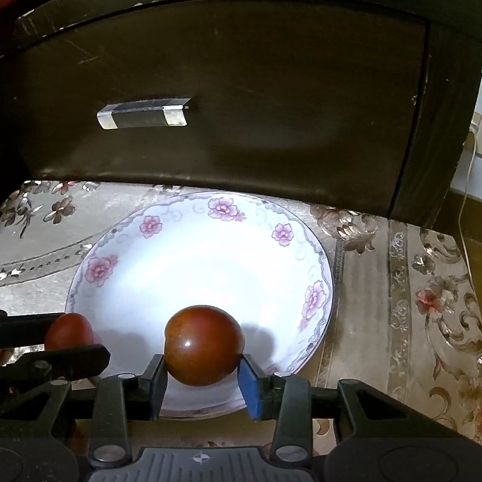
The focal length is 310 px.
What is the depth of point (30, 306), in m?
0.253
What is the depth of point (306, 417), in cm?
7.0
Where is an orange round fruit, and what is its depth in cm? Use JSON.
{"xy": [204, 342], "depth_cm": 13.0}
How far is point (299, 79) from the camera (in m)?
0.182
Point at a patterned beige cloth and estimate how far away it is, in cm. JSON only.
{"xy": [406, 333], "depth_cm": 18.4}
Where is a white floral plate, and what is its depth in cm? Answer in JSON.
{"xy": [237, 253], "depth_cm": 24.1}
